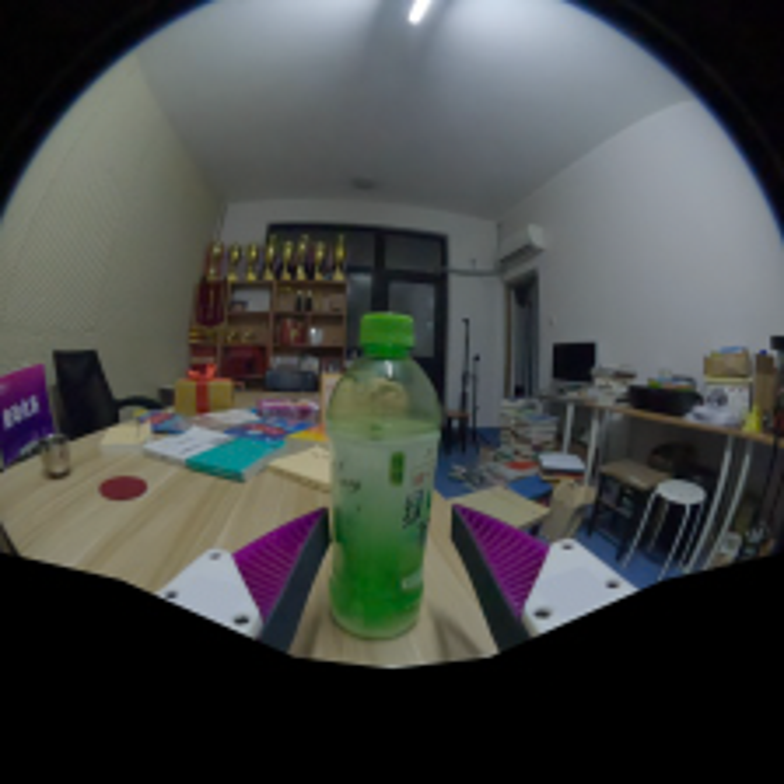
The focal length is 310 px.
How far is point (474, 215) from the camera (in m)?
3.657
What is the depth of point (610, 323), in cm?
191.7
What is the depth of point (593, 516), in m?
1.392
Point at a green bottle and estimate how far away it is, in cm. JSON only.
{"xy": [383, 477], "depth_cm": 13.3}
